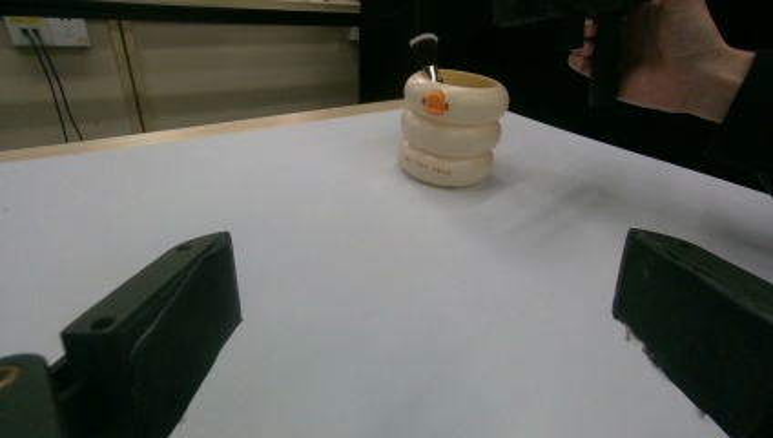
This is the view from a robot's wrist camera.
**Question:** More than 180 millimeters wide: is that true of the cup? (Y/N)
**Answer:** N.

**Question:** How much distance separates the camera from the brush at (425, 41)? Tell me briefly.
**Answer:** Maybe 385 millimeters.

